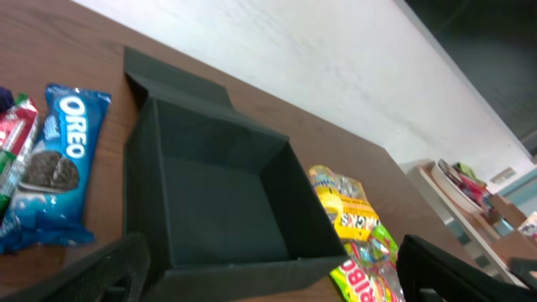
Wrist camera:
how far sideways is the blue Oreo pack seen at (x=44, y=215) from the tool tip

0.151m left

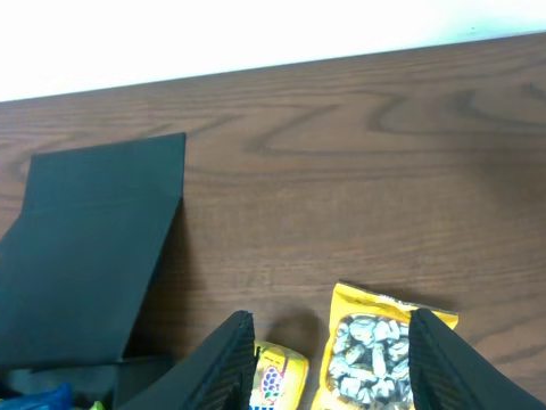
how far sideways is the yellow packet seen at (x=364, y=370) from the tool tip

0.030m right

